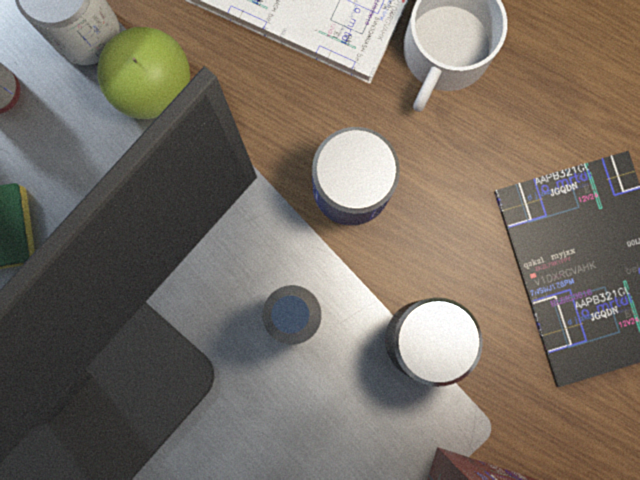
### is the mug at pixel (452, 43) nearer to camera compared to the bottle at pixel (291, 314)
No.

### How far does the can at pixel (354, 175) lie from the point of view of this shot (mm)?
804

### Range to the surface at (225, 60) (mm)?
925

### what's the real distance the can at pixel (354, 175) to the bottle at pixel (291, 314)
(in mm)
133

